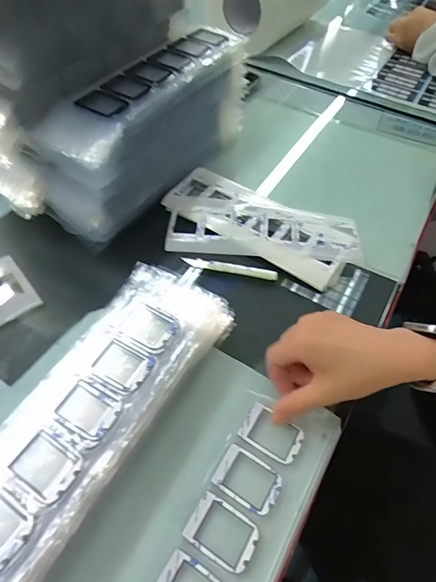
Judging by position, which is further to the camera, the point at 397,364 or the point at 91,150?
the point at 91,150

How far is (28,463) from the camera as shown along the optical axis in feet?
0.92

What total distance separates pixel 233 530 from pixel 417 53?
0.95 meters

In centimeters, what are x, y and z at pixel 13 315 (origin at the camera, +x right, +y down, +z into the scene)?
(-21.0, 2.4, 41.6)

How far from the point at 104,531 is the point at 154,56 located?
19.77 inches

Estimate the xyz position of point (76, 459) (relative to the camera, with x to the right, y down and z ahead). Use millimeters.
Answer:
(-97, 115, 281)

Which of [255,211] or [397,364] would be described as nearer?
[397,364]

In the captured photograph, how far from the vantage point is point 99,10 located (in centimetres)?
43.9

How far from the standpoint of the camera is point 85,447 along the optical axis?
285 mm

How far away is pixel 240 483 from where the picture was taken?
0.33 meters

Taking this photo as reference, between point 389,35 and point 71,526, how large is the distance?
1.04 meters

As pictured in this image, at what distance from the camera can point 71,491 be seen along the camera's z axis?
0.27 m

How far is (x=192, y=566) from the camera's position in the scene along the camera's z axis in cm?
29.6

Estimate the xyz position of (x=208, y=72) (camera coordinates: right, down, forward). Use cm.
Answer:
(-1.1, -27.2, 47.6)

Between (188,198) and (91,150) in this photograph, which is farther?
(188,198)

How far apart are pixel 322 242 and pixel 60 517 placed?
36.0cm

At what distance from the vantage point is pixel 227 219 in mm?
483

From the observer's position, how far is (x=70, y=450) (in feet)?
0.93

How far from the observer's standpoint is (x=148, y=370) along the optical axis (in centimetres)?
31.8

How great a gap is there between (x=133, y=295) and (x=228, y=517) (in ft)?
0.64

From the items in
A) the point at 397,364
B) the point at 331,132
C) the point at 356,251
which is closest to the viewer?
the point at 397,364

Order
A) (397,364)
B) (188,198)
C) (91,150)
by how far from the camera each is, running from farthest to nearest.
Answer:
(188,198)
(91,150)
(397,364)

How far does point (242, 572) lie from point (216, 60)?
0.52 metres
